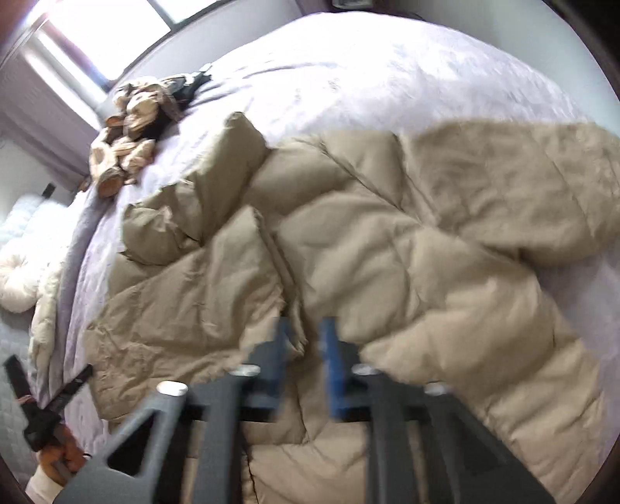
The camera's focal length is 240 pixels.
1. distance camera the jacket @ (387, 252)
Measure in cm. A rough figure will do. Just the number.
17
2. Of the spot at (364, 261) and the spot at (467, 275), which is a longer way from the camera?
spot at (364, 261)
3. the depth at the spot at (296, 254) in cm? A rough figure will do. Just the number.
19
